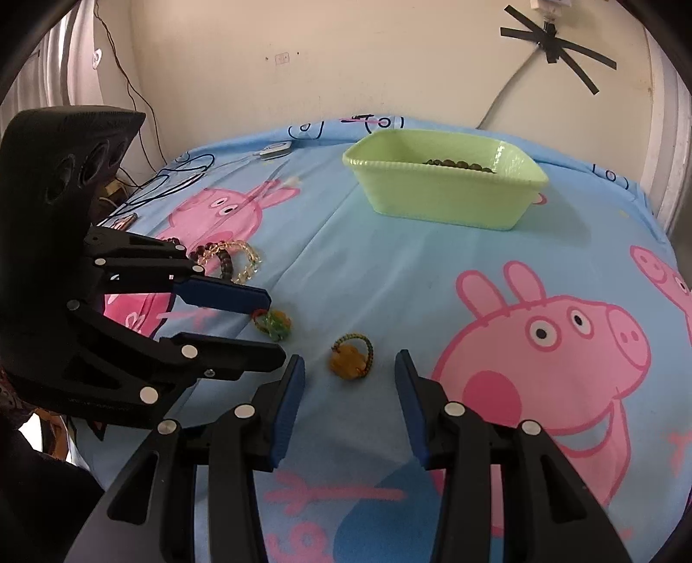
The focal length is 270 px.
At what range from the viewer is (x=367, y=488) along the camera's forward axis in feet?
0.294

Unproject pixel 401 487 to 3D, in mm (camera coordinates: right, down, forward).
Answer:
(22, 80, 88)

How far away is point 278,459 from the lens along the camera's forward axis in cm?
6.5

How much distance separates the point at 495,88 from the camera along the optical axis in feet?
0.970

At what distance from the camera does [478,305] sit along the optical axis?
145 mm

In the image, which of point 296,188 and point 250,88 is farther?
point 250,88

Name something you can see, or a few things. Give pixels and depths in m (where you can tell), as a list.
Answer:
- blue cartoon-pig cloth (389, 277): 0.171 m
- amber ring (351, 357)

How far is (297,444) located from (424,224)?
18.6cm

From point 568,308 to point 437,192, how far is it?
0.417 ft

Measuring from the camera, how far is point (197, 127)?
544mm

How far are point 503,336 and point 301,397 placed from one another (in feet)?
0.361

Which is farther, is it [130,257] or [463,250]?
[463,250]

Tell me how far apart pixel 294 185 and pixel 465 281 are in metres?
0.243

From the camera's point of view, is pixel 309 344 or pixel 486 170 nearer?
pixel 309 344

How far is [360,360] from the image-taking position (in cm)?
12.7

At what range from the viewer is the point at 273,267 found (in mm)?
193

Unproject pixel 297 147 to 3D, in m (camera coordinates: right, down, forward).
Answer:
(-0.100, -0.292, 0.463)

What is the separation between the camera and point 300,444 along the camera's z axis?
10.5cm
